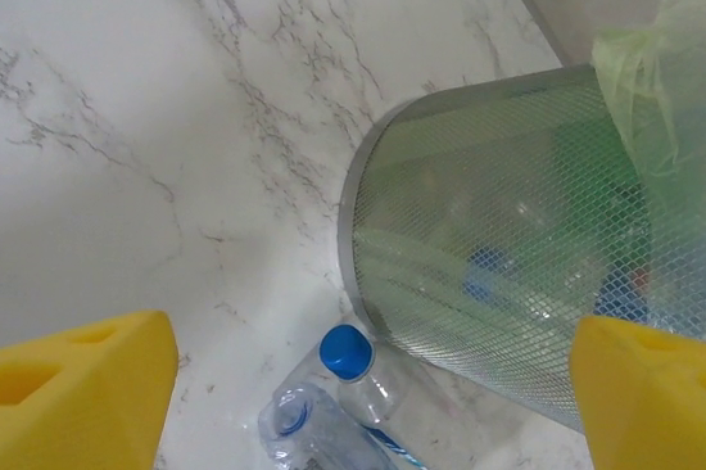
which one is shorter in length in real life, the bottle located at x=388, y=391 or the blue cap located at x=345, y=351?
the blue cap

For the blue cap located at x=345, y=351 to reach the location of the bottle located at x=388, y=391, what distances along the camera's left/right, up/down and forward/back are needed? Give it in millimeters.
right by 27 millimetres; down by 31 millimetres; forward by 13 millimetres

